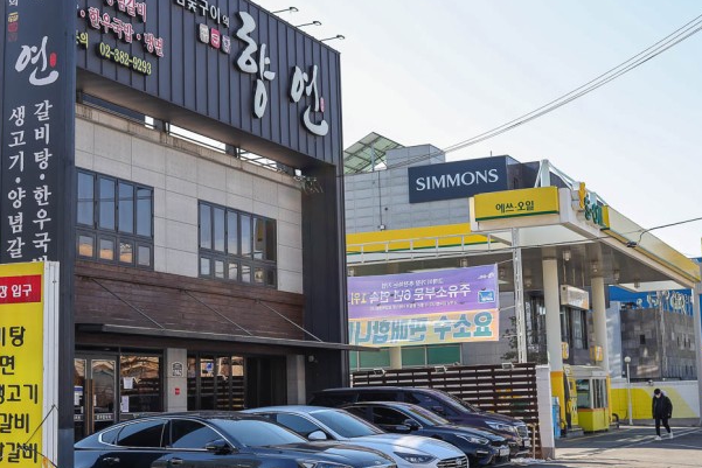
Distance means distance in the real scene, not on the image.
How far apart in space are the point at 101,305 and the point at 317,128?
8944 mm

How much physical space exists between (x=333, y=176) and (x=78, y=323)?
1134 cm

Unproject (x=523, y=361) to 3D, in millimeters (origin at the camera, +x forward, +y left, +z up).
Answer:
(29339, -4751, -3502)

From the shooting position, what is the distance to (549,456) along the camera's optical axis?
24230 mm

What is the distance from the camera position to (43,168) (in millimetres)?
14566

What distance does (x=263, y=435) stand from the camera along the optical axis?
13895 millimetres

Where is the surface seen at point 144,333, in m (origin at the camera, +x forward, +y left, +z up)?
(18.91, 3.72, -1.79)

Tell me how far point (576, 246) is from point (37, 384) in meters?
24.8

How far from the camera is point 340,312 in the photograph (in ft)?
89.7

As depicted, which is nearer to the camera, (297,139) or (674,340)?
(297,139)

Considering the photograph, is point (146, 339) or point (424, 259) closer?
point (146, 339)

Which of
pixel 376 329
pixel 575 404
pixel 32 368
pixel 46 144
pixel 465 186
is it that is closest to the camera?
pixel 32 368

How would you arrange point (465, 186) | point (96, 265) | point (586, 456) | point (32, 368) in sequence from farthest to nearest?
point (465, 186)
point (586, 456)
point (96, 265)
point (32, 368)

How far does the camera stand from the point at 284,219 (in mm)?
27249

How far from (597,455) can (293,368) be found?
7696 millimetres

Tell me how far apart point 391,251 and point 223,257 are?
1212cm

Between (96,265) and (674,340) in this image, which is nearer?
(96,265)

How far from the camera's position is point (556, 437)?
32957 millimetres

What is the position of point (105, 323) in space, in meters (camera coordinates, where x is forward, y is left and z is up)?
(18.69, 4.37, -1.60)

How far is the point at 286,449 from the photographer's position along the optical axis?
13.3 metres

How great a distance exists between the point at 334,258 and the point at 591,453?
803cm

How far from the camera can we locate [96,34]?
63.8ft

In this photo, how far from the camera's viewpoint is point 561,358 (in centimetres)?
3307
